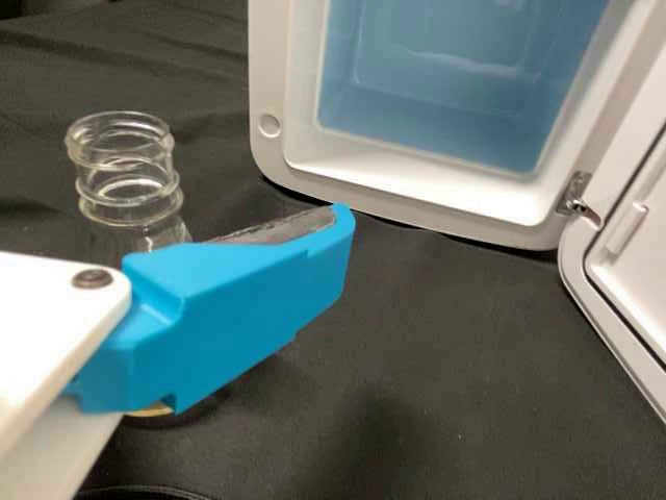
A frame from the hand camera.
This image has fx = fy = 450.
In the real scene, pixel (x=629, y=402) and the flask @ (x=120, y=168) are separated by 292 millimeters, point to point.
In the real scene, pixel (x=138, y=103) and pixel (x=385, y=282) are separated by 348 millimeters, point to point.
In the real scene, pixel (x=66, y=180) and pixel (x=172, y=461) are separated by 262 millimeters, point to point.
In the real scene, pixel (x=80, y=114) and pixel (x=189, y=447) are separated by 380 millimeters, point to point.
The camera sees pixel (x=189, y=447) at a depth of 217 millimeters.
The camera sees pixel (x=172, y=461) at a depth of 211 millimeters.
